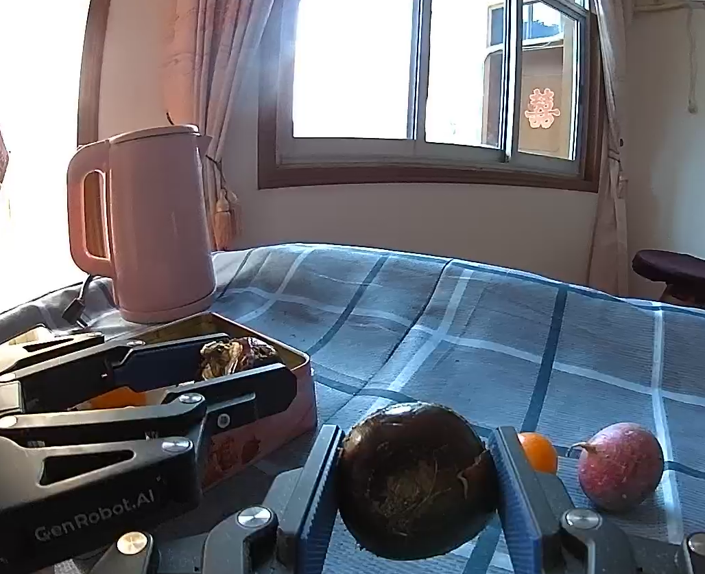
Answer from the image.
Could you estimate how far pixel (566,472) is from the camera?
About 8.5 in
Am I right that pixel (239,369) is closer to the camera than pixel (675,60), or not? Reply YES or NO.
YES
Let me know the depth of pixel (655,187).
About 76.6 in
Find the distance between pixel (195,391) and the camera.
About 5.0 in
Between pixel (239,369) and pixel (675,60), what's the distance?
About 108.1 in
